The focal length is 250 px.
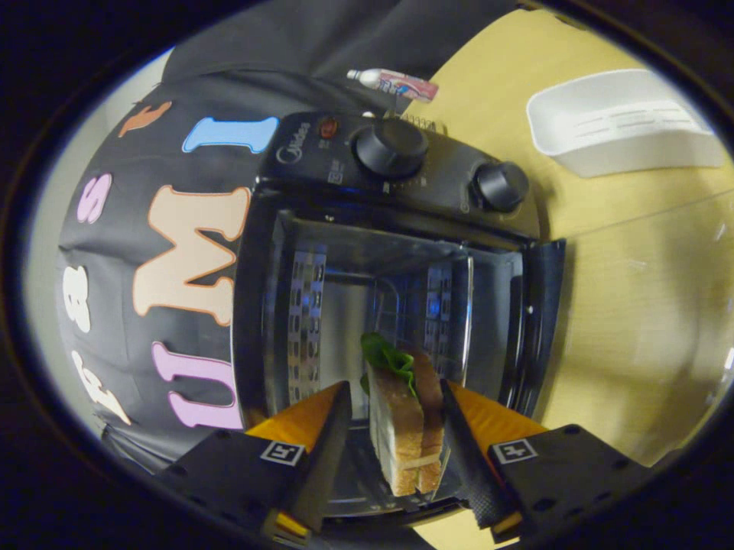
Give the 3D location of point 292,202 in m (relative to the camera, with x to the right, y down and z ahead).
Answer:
(-0.034, -0.037, 0.105)

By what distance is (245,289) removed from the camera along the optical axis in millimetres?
99

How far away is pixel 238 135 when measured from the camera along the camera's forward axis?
593 millimetres

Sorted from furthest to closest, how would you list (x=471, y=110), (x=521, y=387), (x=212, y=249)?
(x=212, y=249)
(x=471, y=110)
(x=521, y=387)

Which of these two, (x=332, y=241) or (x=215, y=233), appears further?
(x=215, y=233)

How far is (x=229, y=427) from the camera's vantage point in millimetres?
486

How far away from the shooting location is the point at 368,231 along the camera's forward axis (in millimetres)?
122

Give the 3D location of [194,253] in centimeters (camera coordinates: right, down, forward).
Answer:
(-45.0, -6.6, 53.5)

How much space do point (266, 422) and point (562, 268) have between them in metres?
0.19

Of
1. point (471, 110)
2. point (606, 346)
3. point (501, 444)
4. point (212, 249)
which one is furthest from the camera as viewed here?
point (212, 249)

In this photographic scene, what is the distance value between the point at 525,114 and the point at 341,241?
242mm

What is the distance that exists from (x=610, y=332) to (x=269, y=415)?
199mm

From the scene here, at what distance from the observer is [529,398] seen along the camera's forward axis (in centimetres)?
12.0

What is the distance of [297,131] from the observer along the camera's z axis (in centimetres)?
10.1

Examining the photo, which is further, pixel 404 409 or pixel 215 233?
pixel 215 233

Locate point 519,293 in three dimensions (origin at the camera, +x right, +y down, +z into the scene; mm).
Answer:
(100, 14, 143)

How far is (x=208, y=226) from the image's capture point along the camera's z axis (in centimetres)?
55.4

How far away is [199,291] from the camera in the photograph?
0.53 metres

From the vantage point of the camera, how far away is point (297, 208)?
107 millimetres

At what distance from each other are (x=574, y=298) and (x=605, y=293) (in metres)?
0.03

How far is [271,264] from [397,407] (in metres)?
0.10

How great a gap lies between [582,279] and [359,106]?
92.0cm

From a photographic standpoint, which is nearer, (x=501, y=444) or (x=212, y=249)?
(x=501, y=444)
